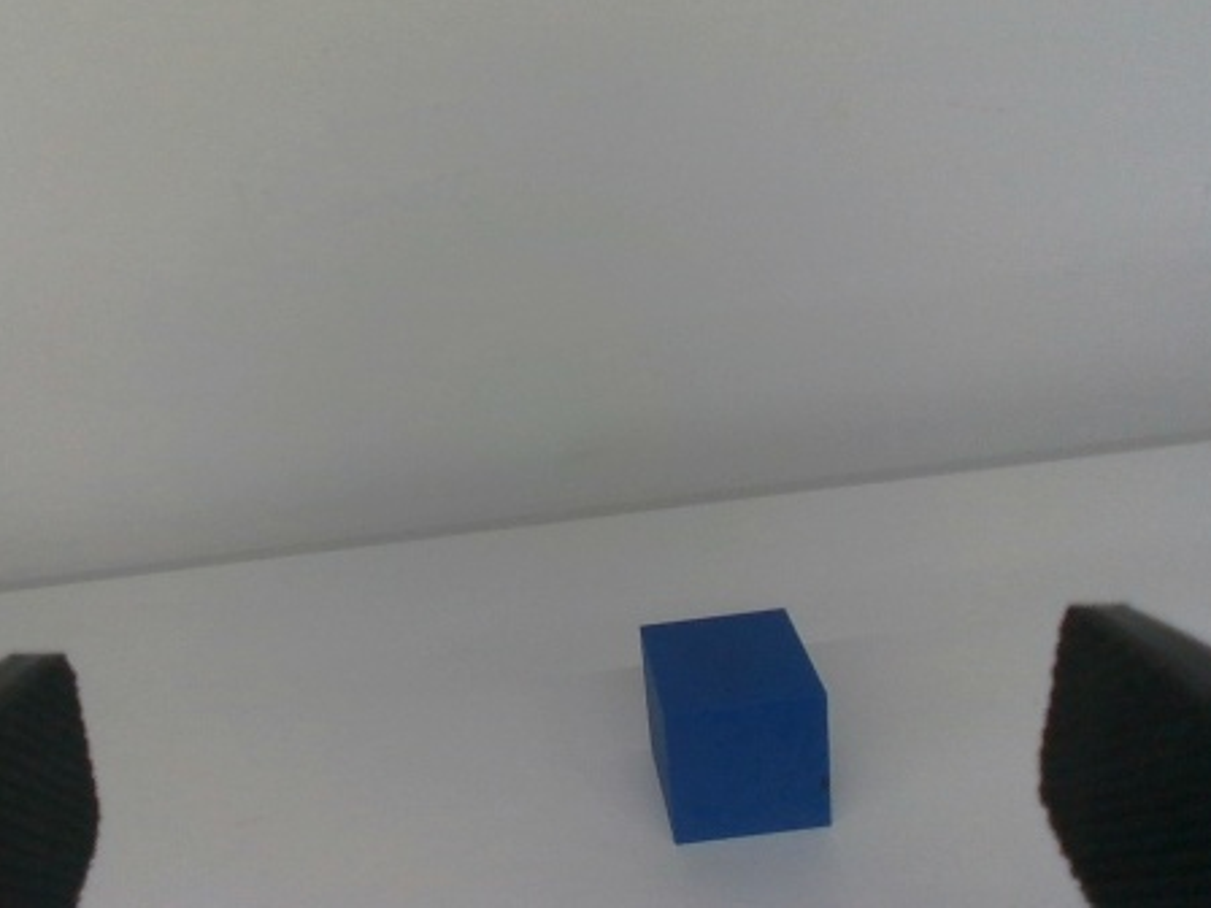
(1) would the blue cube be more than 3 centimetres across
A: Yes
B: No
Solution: A
